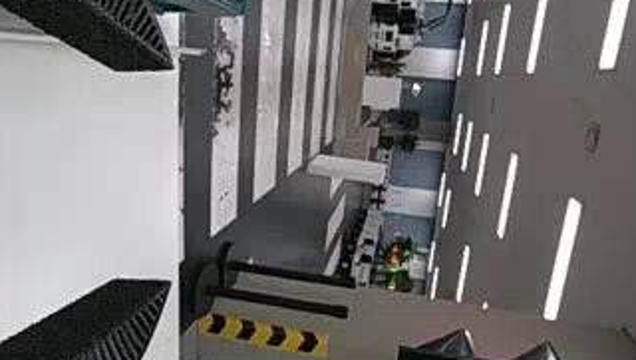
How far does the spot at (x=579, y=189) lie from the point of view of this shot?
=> Roughly 386.1 centimetres.
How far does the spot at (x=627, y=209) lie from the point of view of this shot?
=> Roughly 300.4 centimetres.
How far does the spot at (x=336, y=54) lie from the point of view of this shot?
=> Roughly 598.9 centimetres.
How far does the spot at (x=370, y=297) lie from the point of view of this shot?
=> Roughly 310.8 centimetres.
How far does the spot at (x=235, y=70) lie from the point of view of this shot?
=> Roughly 268.5 centimetres.
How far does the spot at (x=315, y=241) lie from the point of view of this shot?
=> Roughly 624.0 centimetres.
